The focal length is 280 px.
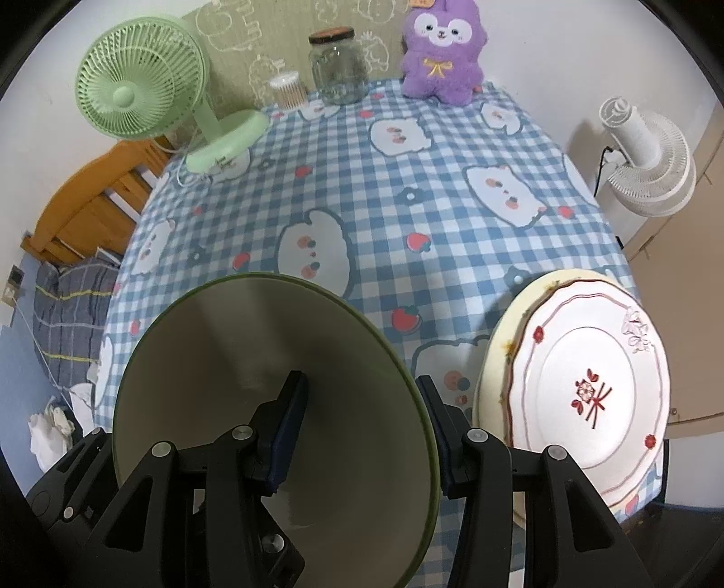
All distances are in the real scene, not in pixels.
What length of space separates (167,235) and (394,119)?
0.379 metres

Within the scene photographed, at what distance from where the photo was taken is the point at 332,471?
0.111m

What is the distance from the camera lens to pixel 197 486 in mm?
64

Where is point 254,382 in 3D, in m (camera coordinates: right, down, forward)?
(-0.050, 0.034, 0.121)

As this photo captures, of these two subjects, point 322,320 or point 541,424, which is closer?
point 322,320

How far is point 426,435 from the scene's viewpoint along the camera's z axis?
0.066 meters

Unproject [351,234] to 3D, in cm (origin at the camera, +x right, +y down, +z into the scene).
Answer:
(-0.9, -7.6, 27.3)

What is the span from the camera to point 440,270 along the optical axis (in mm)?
243

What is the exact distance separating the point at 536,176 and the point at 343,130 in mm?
278

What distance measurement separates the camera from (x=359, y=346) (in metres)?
0.084

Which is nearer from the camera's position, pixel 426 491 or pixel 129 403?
pixel 426 491

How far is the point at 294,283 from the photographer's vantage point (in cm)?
9.0

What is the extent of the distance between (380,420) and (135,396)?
0.347 feet

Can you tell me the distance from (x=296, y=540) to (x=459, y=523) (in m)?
0.139

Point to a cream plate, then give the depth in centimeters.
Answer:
(497, 353), 16.8 centimeters

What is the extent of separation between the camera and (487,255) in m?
0.242

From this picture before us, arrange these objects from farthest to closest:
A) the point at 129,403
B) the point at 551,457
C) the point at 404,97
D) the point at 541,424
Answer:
the point at 404,97
the point at 541,424
the point at 129,403
the point at 551,457

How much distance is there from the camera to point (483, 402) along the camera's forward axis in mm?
159
